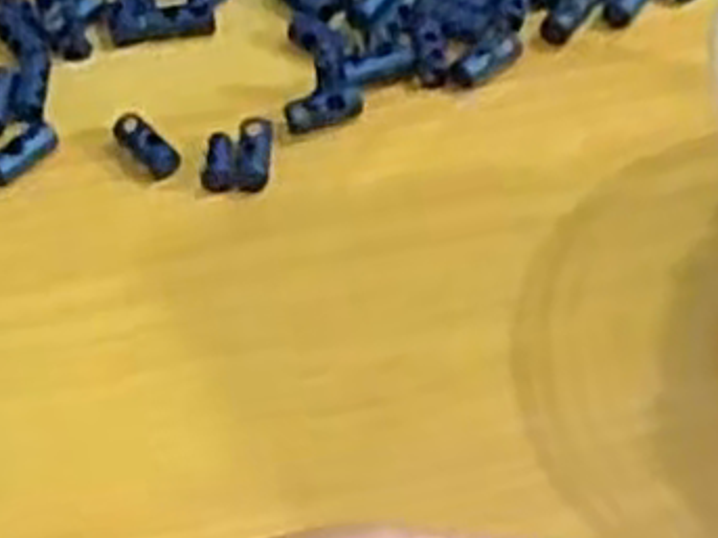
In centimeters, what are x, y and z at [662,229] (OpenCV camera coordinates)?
(6.6, -0.9, 34.6)

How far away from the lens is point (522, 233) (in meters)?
0.350

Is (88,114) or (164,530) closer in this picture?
(164,530)

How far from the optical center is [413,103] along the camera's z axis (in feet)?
1.232

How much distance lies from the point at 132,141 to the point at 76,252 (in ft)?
0.110

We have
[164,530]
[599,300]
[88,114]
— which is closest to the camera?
[164,530]

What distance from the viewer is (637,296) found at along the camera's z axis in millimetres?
336

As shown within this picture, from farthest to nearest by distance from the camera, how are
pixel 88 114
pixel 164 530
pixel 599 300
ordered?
1. pixel 88 114
2. pixel 599 300
3. pixel 164 530

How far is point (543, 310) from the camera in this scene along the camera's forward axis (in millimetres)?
336

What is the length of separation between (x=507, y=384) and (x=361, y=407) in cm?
3.1

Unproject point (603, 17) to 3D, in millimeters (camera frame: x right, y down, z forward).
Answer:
(61, -62, 394)

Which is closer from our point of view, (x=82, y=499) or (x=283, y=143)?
(x=82, y=499)

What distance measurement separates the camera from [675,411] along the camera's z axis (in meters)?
0.318

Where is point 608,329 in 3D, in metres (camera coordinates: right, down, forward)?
(0.052, 0.013, 0.332)

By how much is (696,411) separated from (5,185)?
0.163m

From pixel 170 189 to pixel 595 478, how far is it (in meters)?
0.118

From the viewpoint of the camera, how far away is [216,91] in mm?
375

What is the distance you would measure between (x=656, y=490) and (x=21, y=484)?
12.6 cm

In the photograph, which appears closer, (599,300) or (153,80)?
(599,300)

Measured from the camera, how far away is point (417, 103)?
1.231ft

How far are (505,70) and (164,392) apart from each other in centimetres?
12.1

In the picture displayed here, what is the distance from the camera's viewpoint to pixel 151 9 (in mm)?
396

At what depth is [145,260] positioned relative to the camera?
34.8 cm
